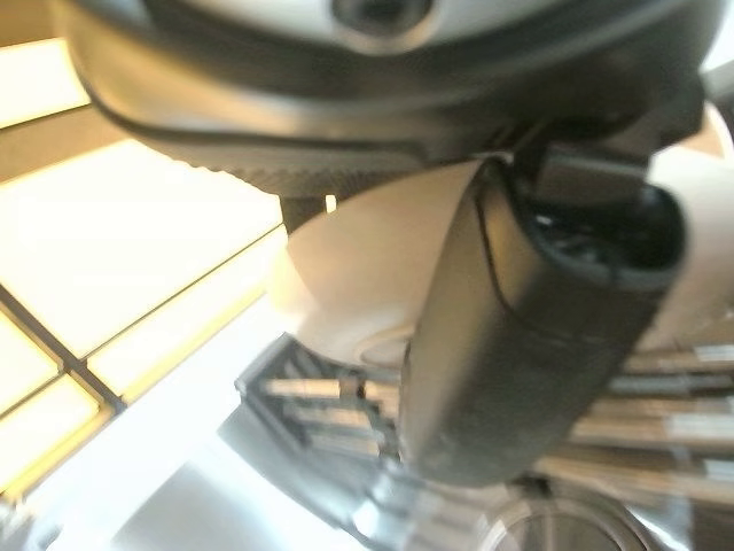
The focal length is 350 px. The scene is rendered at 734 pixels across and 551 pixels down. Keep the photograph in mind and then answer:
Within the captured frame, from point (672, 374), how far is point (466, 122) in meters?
0.137

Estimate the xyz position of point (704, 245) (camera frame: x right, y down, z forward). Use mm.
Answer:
(77, -11, 83)

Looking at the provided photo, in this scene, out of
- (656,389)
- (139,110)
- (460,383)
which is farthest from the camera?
(656,389)

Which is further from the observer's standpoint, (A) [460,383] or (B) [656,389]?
(B) [656,389]

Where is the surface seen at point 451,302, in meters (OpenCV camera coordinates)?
(0.013, 0.002, 0.068)

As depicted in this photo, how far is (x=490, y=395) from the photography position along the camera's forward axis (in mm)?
68

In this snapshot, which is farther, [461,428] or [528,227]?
[461,428]

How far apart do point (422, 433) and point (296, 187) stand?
61 mm

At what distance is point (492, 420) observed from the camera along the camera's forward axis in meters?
0.072

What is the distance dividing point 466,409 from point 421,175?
4.8cm

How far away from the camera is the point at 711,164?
81 millimetres

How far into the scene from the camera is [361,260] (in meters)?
0.082

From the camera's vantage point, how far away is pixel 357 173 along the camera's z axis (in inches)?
2.58

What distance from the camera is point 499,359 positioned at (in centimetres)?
6.3

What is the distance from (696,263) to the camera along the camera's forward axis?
8.7 centimetres

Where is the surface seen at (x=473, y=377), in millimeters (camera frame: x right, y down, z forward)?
(17, 17, 68)

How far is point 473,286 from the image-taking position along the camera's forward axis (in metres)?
0.062

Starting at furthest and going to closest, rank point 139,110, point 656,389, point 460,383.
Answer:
point 656,389 > point 460,383 > point 139,110

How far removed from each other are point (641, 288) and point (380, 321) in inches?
2.18

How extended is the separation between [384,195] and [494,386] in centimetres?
4.4

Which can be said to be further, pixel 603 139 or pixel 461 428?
pixel 461 428

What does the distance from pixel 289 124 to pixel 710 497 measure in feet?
0.553

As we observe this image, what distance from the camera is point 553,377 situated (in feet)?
0.200
